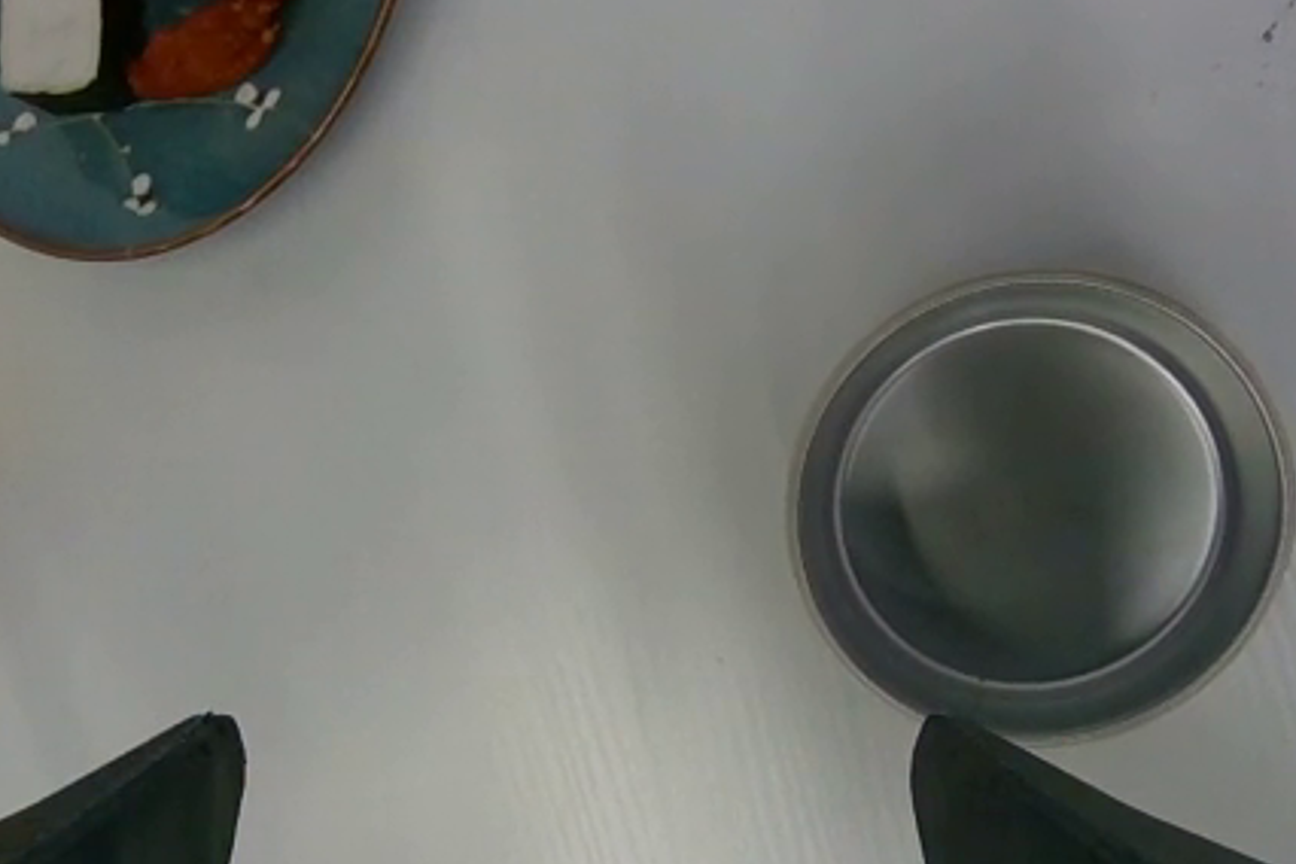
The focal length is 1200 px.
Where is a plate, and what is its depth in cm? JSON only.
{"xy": [138, 181], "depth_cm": 38.6}
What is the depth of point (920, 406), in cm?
32.6
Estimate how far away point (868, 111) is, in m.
0.328
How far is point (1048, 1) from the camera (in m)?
0.311
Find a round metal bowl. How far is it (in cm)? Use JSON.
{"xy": [1045, 485], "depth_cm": 31.9}
